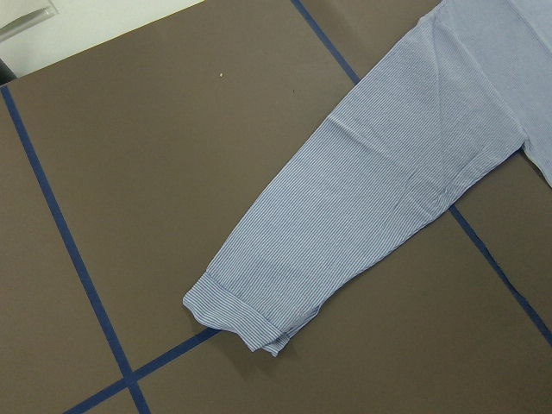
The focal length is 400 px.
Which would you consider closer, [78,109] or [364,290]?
[364,290]

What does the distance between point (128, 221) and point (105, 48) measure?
24.6 centimetres

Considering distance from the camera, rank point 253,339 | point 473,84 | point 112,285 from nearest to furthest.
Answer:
point 253,339, point 112,285, point 473,84

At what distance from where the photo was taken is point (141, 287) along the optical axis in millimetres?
433

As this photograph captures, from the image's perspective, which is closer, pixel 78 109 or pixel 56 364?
pixel 56 364

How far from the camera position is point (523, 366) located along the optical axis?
41.9 centimetres

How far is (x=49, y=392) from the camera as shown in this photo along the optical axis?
0.397 m

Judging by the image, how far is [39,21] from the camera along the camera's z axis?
0.650m

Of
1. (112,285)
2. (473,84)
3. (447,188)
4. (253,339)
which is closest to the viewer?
(253,339)

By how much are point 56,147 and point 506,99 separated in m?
0.572

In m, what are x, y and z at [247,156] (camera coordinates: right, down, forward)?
(-0.035, -0.064, 0.488)

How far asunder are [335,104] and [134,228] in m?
0.289

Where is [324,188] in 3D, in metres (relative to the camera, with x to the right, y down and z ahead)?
(0.057, -0.025, 0.477)

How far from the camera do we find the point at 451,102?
0.518m

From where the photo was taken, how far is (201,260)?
446 millimetres

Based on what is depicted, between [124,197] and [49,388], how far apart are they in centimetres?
21.1

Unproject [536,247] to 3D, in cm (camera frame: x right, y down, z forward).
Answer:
(30.0, 4.4, 46.2)

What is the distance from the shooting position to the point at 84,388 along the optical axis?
0.399 metres

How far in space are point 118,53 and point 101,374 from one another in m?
0.394

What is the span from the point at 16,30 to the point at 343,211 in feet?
1.975

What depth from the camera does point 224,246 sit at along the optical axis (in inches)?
17.78

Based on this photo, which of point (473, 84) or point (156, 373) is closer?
point (156, 373)

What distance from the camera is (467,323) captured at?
432 mm
